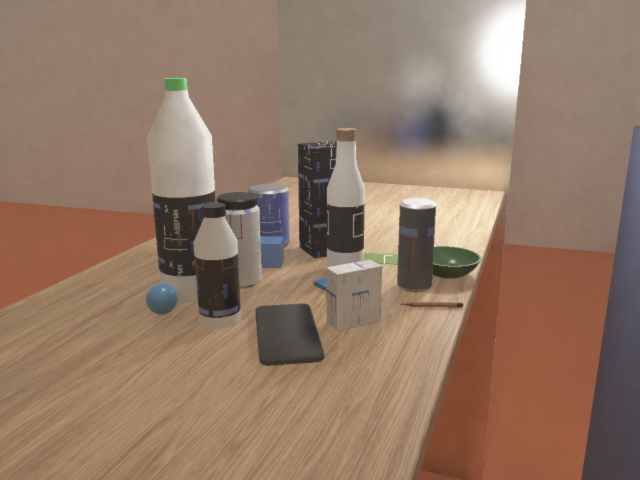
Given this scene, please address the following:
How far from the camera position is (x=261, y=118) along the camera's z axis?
14.356ft

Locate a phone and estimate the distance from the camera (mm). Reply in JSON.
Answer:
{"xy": [287, 335], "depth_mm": 741}

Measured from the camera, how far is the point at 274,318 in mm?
789

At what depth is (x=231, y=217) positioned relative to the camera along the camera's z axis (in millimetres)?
872

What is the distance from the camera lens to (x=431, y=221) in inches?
34.02

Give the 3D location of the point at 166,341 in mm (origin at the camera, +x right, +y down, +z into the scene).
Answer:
(-191, 127, 745)

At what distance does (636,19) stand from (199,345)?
368.4 cm

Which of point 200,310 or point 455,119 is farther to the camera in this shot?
point 455,119

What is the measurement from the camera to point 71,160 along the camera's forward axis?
500.0cm

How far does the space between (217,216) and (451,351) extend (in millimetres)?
331

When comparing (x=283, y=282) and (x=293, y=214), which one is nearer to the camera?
(x=283, y=282)

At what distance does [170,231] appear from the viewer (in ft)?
2.73

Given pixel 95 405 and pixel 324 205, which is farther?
pixel 324 205

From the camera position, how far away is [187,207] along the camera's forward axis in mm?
822

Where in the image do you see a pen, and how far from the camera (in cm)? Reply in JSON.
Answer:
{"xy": [434, 304], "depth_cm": 83.8}

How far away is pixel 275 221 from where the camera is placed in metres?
1.07

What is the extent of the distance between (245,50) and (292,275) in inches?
142.62

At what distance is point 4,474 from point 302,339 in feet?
1.12

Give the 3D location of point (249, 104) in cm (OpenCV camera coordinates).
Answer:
(-51.6, -99.2, 437.3)
